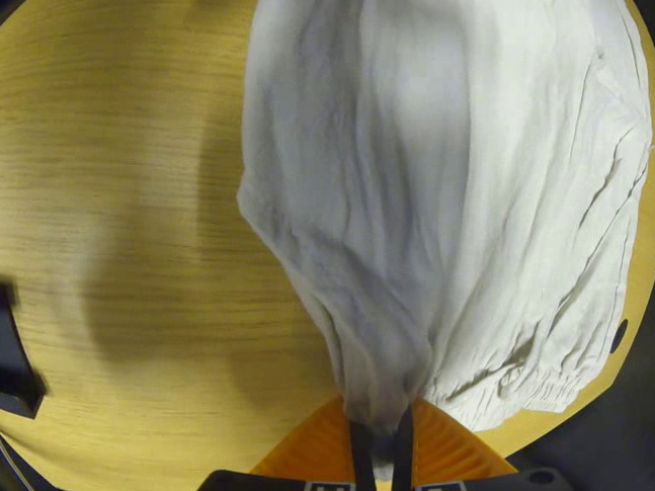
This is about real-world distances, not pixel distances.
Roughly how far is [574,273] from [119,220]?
245 millimetres

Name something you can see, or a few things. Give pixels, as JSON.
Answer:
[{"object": "waist", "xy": [519, 379]}]

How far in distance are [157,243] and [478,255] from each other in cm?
13.0

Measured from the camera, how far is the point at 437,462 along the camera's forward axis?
7.4 cm

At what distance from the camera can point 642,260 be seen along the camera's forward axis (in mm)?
255

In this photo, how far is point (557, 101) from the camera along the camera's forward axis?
130 mm

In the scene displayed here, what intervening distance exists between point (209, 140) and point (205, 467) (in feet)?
0.54

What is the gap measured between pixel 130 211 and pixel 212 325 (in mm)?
52

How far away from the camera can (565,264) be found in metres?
0.16

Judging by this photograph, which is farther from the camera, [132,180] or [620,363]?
[620,363]

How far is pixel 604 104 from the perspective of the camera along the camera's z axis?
149 millimetres

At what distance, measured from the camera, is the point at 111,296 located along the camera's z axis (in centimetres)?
9.2

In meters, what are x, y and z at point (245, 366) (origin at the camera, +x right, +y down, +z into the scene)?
(-0.033, 0.053, 0.116)

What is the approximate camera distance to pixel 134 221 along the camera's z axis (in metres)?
0.09

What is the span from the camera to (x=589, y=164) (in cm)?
15.6

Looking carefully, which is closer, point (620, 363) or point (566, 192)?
point (566, 192)

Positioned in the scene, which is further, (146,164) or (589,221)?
(589,221)

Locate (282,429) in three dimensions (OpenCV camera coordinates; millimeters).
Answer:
(-25, 96, 128)
